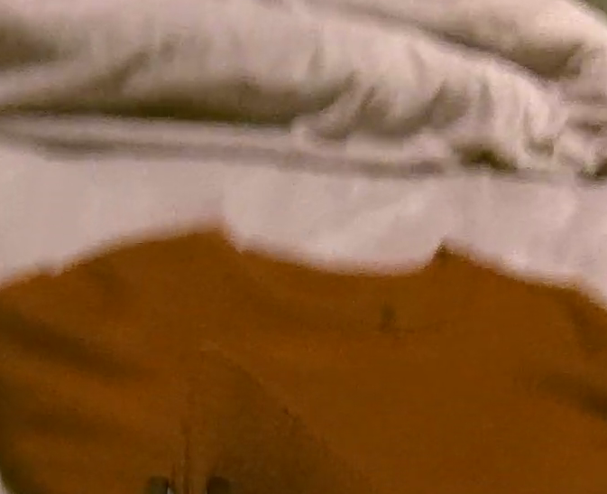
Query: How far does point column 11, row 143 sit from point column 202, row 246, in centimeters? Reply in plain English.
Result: I get 19 centimeters.
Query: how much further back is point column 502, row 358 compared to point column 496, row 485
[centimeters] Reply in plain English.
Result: Just about 10 centimeters.
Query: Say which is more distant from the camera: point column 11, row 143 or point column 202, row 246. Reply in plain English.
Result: Point column 11, row 143 is further away.
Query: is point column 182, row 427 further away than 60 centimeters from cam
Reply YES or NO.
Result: NO
